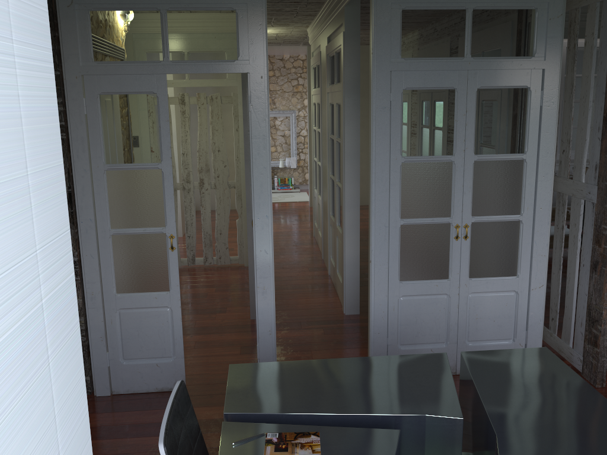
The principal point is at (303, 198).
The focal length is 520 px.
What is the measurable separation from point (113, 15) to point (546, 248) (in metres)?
3.30

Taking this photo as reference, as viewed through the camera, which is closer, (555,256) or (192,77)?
(555,256)

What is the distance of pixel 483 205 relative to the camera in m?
3.65

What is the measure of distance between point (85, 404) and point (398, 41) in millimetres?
3168

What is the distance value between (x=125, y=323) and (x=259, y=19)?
2207 millimetres

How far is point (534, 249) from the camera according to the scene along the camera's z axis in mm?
3710

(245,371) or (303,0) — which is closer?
(245,371)

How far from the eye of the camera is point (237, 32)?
331 cm

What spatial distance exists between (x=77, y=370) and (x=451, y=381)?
89.5 inches

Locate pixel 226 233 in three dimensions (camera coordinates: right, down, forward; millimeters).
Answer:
(-949, 429, 6439)

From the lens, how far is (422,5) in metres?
3.36

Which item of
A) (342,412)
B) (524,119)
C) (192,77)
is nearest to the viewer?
(342,412)

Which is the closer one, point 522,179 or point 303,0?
point 522,179

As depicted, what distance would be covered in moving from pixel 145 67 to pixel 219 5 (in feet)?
1.98

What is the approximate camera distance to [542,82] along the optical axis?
11.5 ft

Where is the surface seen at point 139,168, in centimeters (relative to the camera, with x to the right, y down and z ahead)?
(-106, -19, 341)

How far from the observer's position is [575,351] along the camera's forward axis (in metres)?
3.89

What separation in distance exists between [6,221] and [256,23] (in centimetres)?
306

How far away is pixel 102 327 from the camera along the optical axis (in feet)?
11.7

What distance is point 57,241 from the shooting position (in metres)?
0.54

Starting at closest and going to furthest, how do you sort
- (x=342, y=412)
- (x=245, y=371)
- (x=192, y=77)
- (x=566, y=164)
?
(x=342, y=412) < (x=245, y=371) < (x=566, y=164) < (x=192, y=77)

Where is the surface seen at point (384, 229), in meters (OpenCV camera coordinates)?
(0.55, 0.22, 3.60)

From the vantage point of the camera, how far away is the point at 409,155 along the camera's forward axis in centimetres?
354
